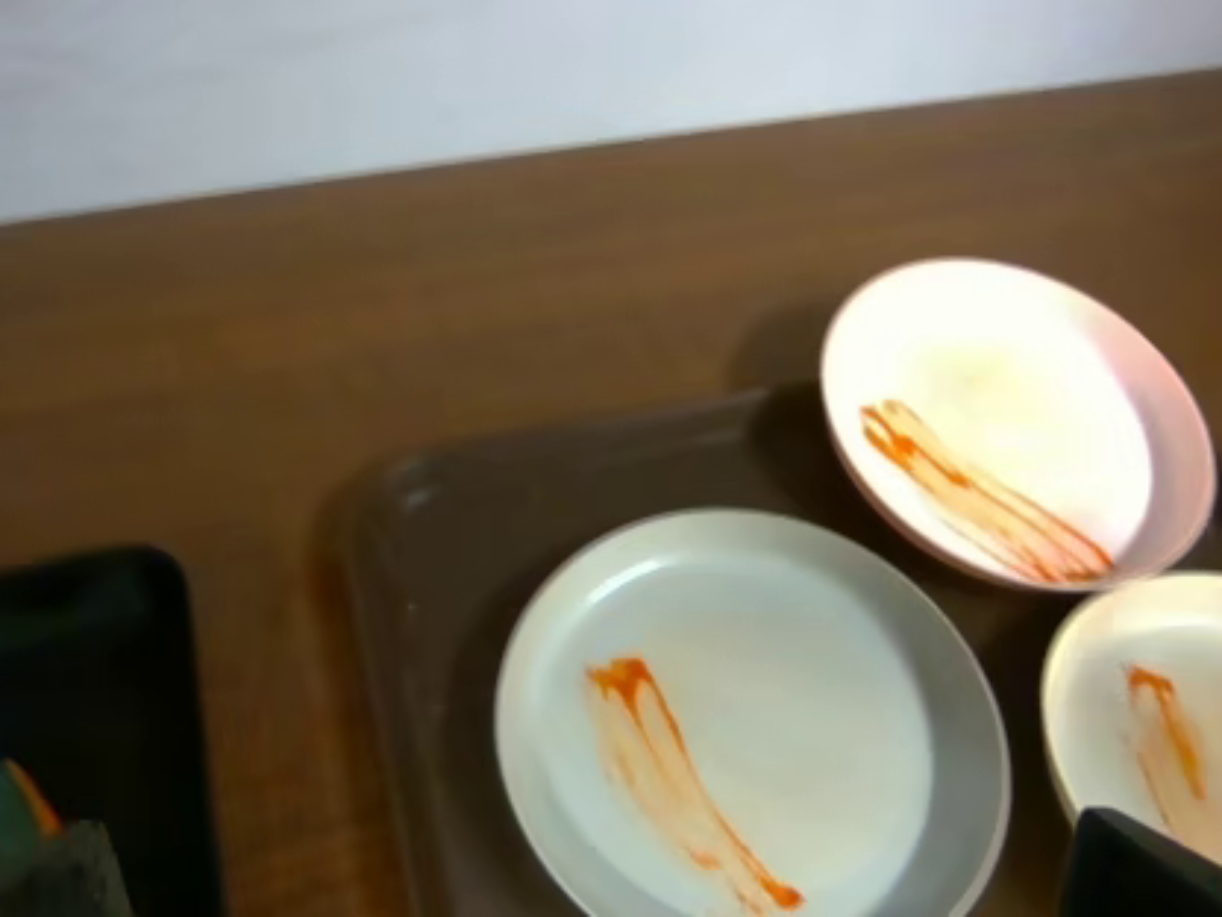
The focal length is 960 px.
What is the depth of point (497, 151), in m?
0.59
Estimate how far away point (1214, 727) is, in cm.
38.3
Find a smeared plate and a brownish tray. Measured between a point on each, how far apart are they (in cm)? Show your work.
Smeared plate: at (815, 671), depth ≈ 38.9 cm
Brownish tray: at (462, 527), depth ≈ 42.0 cm
Difference across the image ≈ 15.9 cm
Depth difference = 42.0 − 38.9 = 3.1 cm
Distance = √(difference across the image² + depth difference²) = √(15.9² + 3.1²) = 16.2 cm
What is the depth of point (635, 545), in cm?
39.9
